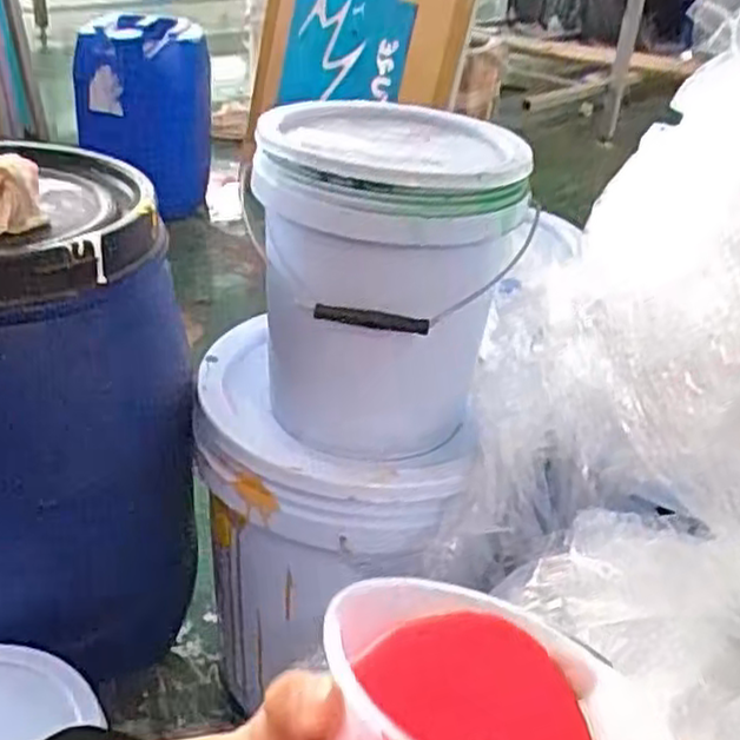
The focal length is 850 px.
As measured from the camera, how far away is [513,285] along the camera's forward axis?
2.085ft

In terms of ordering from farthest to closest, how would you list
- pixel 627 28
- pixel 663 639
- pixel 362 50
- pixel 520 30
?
pixel 520 30
pixel 627 28
pixel 362 50
pixel 663 639

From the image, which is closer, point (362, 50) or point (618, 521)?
point (618, 521)

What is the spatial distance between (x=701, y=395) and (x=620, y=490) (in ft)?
0.457

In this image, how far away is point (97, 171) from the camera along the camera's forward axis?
2.516ft

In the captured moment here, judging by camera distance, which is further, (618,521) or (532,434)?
(532,434)

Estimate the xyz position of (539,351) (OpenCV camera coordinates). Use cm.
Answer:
(12.8, -1.4, 64.6)

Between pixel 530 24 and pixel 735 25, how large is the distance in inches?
91.97

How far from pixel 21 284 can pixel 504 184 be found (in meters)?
0.333

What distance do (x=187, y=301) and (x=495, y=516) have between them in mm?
1134

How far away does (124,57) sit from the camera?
1.815 meters

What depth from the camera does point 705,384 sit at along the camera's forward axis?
54.2 cm

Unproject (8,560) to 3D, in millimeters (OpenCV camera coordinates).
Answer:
(-314, 165, 737)

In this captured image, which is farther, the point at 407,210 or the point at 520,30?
the point at 520,30

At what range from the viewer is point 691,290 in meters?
0.537

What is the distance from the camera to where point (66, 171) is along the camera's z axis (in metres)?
0.757

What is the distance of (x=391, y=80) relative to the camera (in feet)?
5.562

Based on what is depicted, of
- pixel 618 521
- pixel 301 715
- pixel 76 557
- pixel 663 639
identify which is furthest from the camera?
pixel 76 557

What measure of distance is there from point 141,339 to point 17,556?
242mm

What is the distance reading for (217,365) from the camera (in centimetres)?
78.9

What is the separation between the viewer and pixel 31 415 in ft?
2.145

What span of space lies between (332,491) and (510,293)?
0.202 metres

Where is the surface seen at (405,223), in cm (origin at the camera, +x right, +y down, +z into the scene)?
(2.4, -9.8, 57.1)
